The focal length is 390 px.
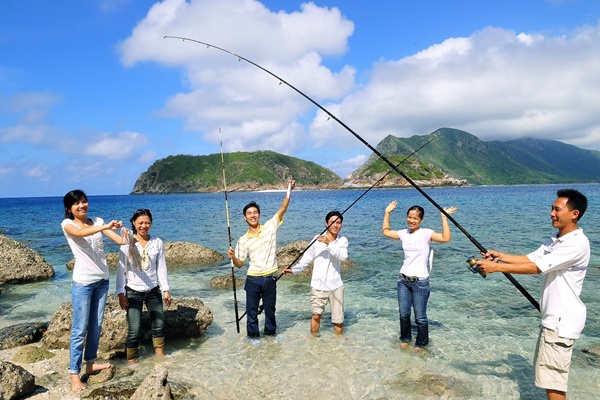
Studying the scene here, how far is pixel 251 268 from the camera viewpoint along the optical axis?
7.18 m

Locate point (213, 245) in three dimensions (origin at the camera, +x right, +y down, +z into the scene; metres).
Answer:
(-5.33, 2.81, 23.78)

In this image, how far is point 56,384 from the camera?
6.08 m

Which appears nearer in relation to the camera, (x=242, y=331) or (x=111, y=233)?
(x=111, y=233)

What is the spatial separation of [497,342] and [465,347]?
822 millimetres

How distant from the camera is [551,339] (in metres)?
4.31

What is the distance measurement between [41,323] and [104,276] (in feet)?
15.0

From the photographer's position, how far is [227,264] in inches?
690

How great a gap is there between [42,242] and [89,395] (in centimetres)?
2784

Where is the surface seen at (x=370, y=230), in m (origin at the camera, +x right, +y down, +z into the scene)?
(5.14, 2.22, 28.11)

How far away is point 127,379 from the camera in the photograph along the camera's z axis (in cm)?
594

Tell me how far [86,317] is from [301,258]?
12.5 ft

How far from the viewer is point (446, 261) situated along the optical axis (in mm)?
16672

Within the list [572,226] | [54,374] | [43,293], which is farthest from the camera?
[43,293]

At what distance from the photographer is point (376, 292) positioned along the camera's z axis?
12125mm

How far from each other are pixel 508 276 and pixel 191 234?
27881 mm

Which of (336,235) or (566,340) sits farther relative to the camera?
(336,235)

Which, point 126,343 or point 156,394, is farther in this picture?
point 126,343

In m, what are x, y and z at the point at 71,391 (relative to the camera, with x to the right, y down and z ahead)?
(-3.34, 2.80, 5.64)

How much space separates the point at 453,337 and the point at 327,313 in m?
3.12

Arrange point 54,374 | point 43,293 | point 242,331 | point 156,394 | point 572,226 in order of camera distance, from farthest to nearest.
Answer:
1. point 43,293
2. point 242,331
3. point 54,374
4. point 156,394
5. point 572,226

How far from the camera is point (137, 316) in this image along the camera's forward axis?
6.54 metres

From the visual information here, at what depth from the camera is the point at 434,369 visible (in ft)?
21.6
